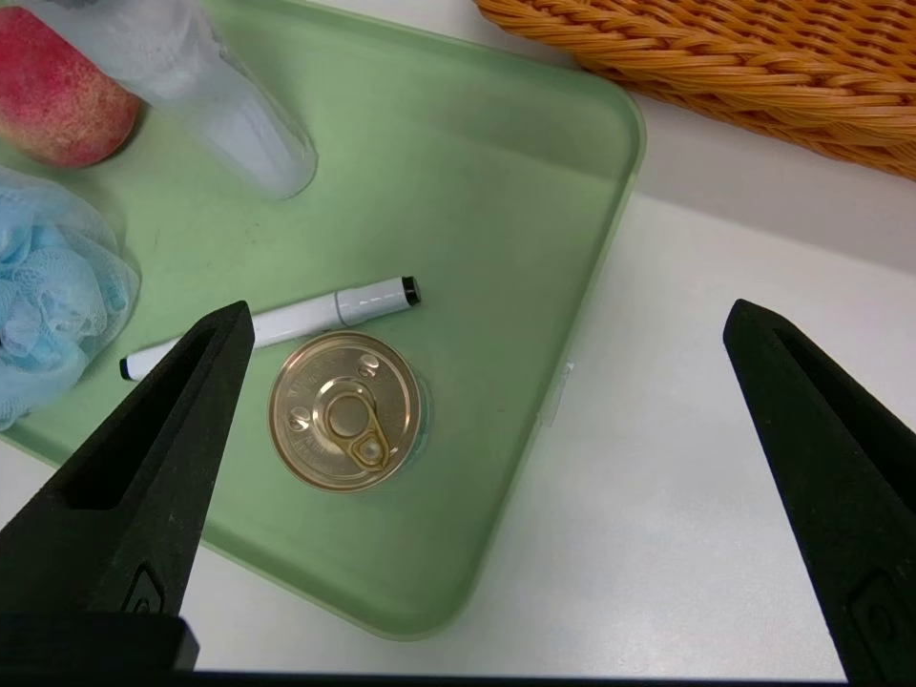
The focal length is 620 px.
If the robot kept only the right half of the image, would the peach still be visible?
no
Facing the lens head-on, would the peach be off to your right or left?
right
